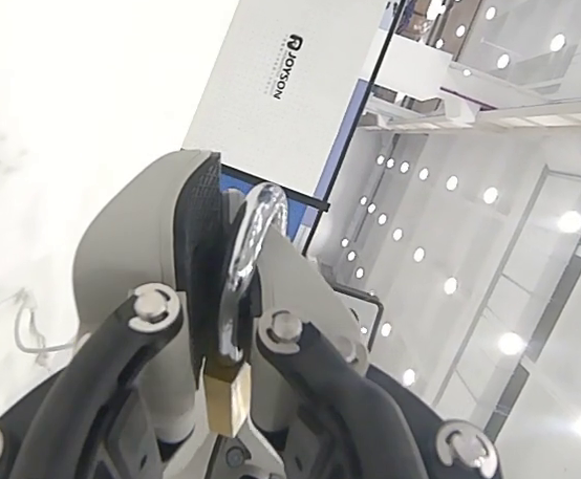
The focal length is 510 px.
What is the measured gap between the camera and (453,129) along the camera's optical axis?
9.17 m

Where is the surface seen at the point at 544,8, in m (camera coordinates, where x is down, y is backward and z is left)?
(-3.552, -7.845, -3.924)

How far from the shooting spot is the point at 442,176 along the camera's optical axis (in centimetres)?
919.6

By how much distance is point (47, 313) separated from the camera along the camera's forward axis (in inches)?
16.92

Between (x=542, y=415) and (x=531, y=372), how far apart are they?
0.57 m

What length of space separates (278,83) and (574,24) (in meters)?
6.26

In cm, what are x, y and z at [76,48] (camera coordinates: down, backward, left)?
(-10.6, -26.0, 11.9)

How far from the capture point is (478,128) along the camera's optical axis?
8705 mm

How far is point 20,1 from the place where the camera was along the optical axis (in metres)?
0.19

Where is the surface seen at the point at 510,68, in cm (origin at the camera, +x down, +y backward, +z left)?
(-276.3, -829.7, -354.5)

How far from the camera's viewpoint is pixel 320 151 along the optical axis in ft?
10.30

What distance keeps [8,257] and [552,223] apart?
27.781 ft

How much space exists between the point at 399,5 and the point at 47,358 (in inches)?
117.15

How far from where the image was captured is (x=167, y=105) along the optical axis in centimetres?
51.6

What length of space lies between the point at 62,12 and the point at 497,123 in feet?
29.71

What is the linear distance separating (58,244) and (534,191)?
28.702ft

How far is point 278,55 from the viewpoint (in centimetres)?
302.2

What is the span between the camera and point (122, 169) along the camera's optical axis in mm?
455

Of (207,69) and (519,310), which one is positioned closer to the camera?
(207,69)
